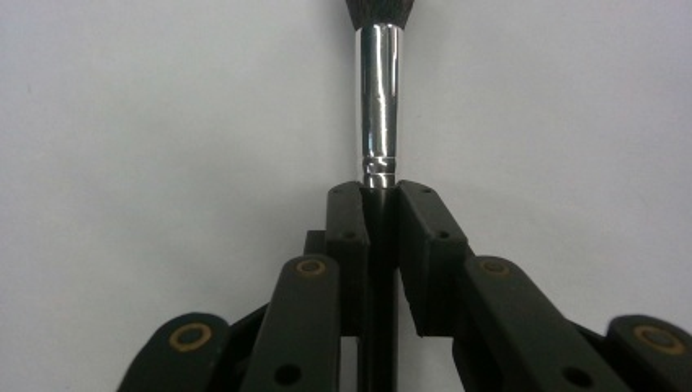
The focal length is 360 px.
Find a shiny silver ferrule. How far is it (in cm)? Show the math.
Location: (377, 36)
Endpoints: (379, 25), (379, 187)
Span in the image = 187 - 25 = 162 px
True span ~ 4.2 cm
Distance from the camera = focal length * true span / span in the image = 360 * 4.2 / 162 = 9.3 cm
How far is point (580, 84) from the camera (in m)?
0.116
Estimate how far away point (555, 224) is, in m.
0.113
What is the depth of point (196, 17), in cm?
12.8
